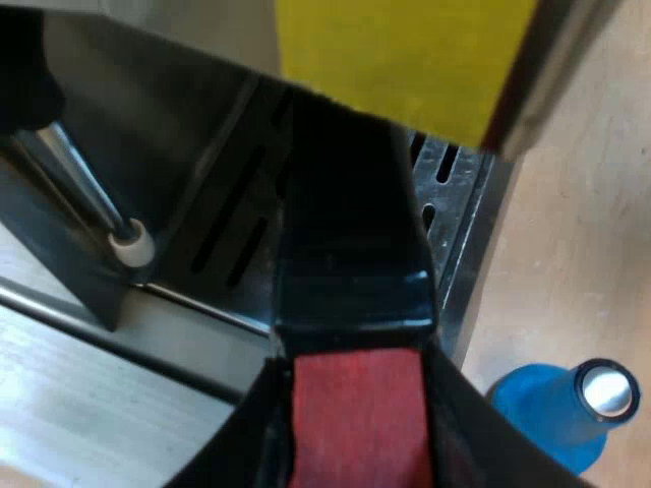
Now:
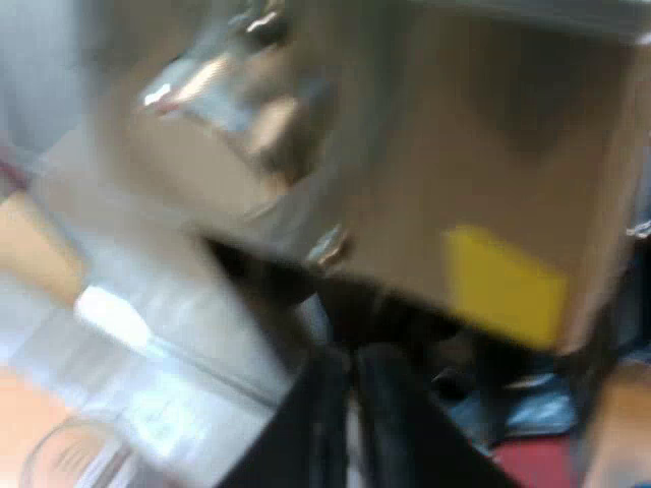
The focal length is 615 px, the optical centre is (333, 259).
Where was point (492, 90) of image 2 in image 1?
out of view
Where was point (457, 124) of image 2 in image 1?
out of view
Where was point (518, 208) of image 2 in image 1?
out of view
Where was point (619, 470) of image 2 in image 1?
[493, 360]
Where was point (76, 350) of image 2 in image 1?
out of view
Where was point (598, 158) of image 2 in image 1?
out of view
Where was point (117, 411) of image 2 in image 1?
out of view
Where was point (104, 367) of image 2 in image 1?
out of view
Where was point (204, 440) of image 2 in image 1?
out of view
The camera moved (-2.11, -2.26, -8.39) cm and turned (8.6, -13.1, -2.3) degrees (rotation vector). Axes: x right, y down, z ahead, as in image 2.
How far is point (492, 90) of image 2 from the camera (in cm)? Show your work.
Match in image 1: out of view, so can't triangulate
Depth by eye ≈ 10.6 cm
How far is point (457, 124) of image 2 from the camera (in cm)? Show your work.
Match in image 1: out of view, so can't triangulate
Depth by eye ≈ 11.6 cm
